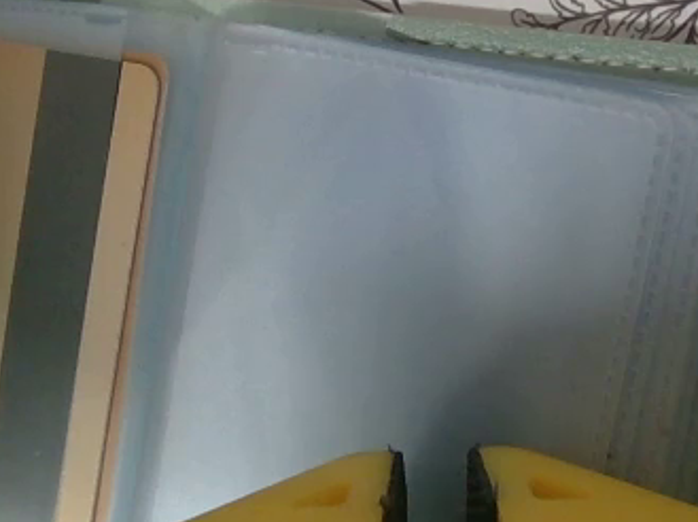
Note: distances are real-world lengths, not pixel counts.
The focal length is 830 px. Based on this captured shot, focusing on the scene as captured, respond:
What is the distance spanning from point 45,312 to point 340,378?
4.4 centimetres

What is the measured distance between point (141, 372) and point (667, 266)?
67 mm

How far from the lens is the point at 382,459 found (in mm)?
89

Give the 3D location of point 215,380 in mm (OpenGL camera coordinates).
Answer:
(-16, -15, -108)

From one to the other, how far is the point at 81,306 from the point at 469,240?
5.4 centimetres

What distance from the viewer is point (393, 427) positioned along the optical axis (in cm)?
9.9

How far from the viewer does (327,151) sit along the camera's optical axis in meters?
0.10

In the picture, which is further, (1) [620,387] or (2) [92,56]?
(2) [92,56]

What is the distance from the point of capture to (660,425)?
8.8 centimetres

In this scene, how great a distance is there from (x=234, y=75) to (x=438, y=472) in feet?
0.18

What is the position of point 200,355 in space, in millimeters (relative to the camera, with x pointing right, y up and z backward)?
(-18, -12, -108)

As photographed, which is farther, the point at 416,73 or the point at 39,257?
the point at 39,257

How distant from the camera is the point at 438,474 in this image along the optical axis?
0.10m

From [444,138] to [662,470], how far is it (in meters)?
0.04

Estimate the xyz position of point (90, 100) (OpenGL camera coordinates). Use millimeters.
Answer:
(-34, 21, -112)

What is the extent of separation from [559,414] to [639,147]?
0.100 ft

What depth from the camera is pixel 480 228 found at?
9.3 centimetres

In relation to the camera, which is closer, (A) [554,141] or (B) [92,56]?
(A) [554,141]

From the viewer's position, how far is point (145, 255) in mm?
110

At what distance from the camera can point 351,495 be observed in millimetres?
82

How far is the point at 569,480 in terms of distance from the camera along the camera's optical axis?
8.2 centimetres
